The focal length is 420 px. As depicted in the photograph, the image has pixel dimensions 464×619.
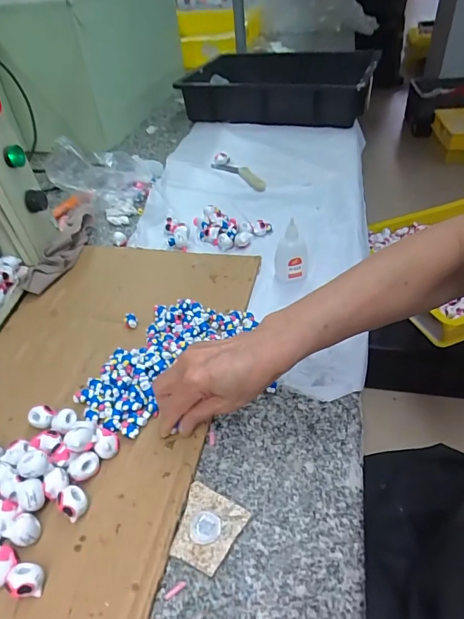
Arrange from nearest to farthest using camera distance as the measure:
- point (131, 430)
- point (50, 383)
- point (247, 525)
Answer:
point (247, 525) → point (131, 430) → point (50, 383)

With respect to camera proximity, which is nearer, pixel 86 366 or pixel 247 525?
pixel 247 525

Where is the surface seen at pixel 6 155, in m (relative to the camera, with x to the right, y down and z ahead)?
(-0.300, -0.205, 0.557)

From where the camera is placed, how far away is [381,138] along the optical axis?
7.943 ft

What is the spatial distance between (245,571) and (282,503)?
0.061 m

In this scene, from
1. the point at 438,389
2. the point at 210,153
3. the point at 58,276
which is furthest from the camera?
the point at 438,389

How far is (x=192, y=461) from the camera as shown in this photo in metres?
0.386

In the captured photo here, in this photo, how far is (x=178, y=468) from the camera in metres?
0.381

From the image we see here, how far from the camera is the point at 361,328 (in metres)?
0.379

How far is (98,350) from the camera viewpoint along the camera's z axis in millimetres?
501

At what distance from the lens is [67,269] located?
614 mm

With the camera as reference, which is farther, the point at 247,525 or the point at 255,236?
the point at 255,236

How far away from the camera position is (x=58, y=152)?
0.787m

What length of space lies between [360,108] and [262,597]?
90.6 centimetres

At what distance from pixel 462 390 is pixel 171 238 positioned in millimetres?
960

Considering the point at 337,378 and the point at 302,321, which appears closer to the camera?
the point at 302,321

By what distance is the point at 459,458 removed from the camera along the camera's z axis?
1.576 ft

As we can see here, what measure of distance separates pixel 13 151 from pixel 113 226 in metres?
0.198

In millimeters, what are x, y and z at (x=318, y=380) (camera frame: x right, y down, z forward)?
(92, 75, 444)

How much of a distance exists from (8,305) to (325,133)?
0.750 metres

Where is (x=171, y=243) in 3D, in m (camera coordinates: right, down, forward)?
(-0.095, -0.103, 0.656)

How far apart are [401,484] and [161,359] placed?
0.298 meters

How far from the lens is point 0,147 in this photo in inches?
21.81
